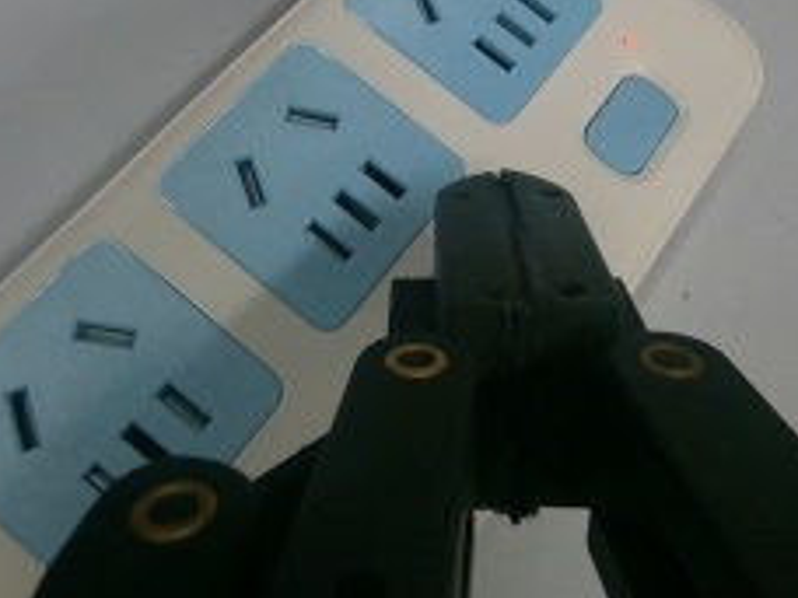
### How far does the blue switch at [631, 124] lie from the point of view of this shot?
Close to 129 millimetres.

### need width of the blue switch at [631, 124]
Something like 12 millimetres.

